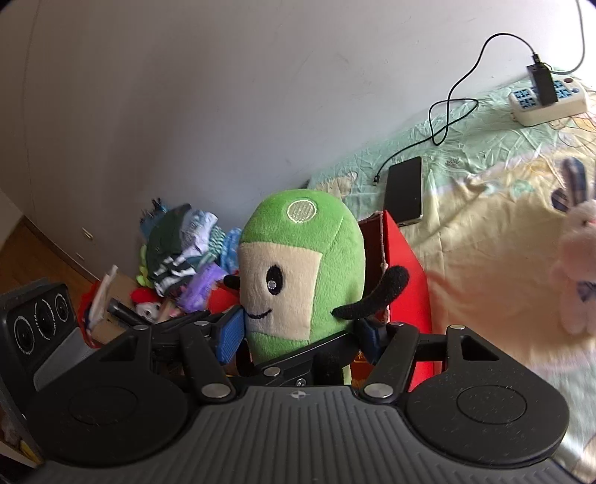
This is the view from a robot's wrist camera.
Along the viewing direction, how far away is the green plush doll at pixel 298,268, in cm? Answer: Looks like 11.4 cm.
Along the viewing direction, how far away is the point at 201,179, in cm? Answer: The camera is 87.4 cm from the point at 201,179.
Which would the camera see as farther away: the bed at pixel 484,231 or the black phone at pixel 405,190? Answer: The black phone.
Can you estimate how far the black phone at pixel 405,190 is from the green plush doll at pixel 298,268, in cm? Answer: I get 40.0 cm.
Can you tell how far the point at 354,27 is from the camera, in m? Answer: About 0.443 m from the camera.
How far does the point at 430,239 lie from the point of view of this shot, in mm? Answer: Approximately 360 mm.
